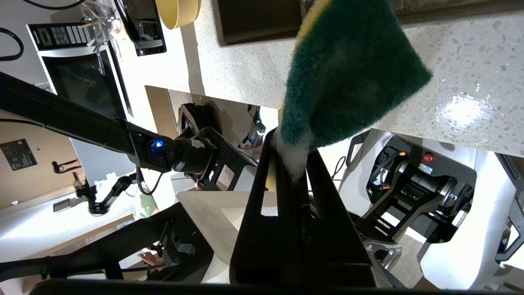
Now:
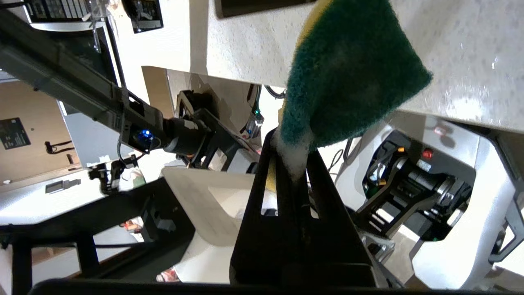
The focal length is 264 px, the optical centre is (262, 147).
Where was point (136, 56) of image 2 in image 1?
[140, 76]
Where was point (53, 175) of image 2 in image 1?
[60, 193]
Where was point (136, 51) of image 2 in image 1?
[139, 73]
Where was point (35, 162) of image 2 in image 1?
[41, 181]
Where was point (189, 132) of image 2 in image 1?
[196, 151]
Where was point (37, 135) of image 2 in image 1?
[43, 155]
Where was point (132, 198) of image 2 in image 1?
[153, 224]
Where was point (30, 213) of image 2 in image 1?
[39, 232]
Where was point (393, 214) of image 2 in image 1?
[399, 218]
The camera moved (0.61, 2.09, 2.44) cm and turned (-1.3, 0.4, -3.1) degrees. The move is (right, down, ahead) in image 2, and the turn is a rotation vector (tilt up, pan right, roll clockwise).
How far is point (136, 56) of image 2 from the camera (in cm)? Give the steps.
In image 1: (140, 76)
Lens distortion: small
Without the rotation = (140, 76) rotated by (1.3, -0.4, 3.1) degrees = (141, 63)
Parallax in y = 63 - 56 = 7 px, too small to triangulate
Depth ≈ 100.6 cm
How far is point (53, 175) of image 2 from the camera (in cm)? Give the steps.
In image 1: (60, 193)
Lens distortion: small
Without the rotation = (60, 193) rotated by (1.3, -0.4, 3.1) degrees = (56, 176)
Parallax in x = 56 - 53 = 3 px, too small to triangulate
Depth ≈ 300.2 cm
